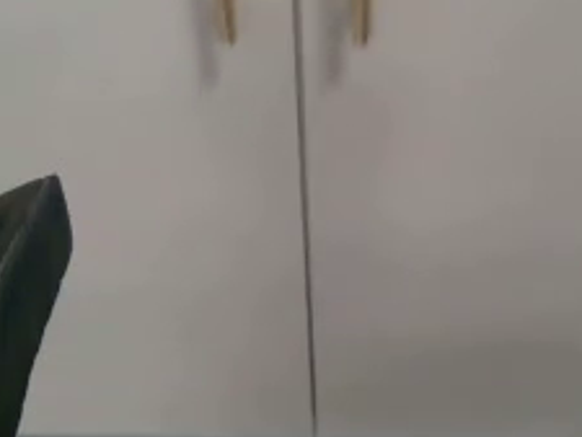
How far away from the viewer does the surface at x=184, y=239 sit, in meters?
around 0.652 meters
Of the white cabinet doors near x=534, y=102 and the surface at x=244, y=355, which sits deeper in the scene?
the surface at x=244, y=355
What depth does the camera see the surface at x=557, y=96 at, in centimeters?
around 55.2 centimeters
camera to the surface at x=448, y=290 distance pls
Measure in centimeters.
around 67.2 centimeters
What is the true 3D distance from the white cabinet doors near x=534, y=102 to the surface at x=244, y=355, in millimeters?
around 333 millimeters
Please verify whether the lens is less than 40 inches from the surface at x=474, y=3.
yes
